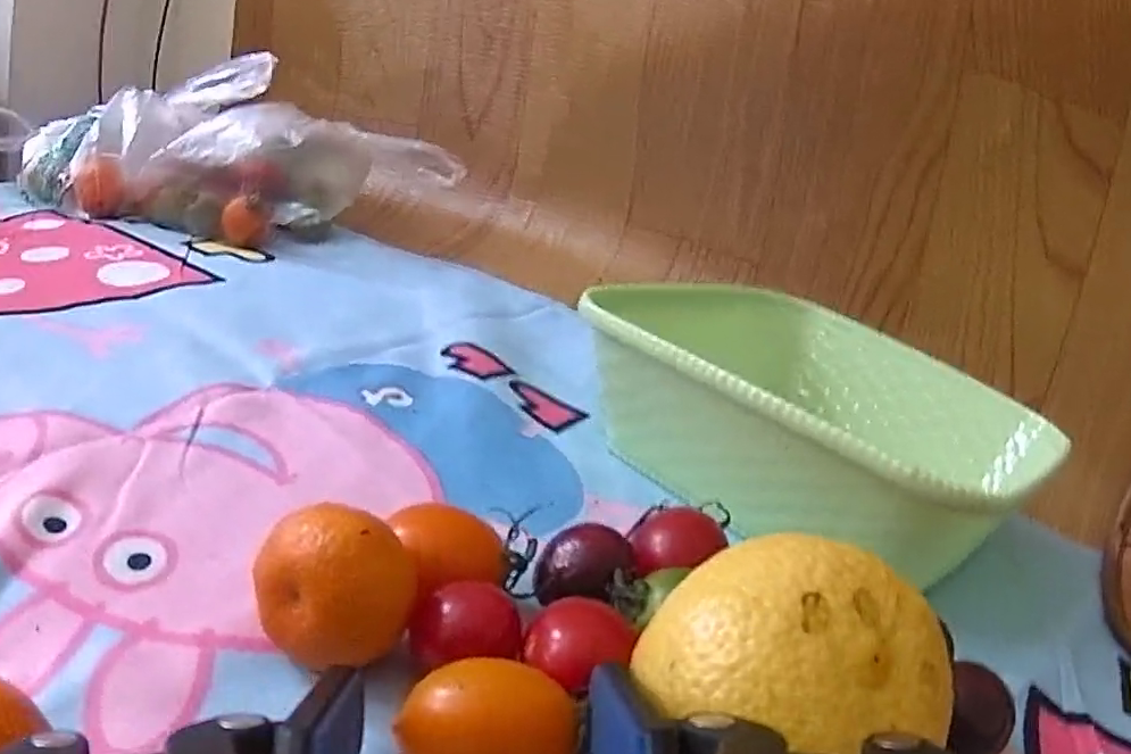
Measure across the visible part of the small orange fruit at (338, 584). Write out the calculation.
Real span ≈ 3.6 cm
Edge pixels: (254, 589), (417, 580)
Span in the image = √((417 − 254)² + (589 − 580)²) = 163 px
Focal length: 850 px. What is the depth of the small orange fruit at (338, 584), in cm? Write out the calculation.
Depth = focal length × real span / span in the image = 850 × 3.6 / 163 = 18.8 cm
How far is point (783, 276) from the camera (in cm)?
44.7
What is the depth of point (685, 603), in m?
0.15
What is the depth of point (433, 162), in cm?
52.6
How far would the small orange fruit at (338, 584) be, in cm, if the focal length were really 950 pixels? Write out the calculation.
Depth = focal length × real span / span in the image = 950 × 3.6 / 163 = 21.0 cm
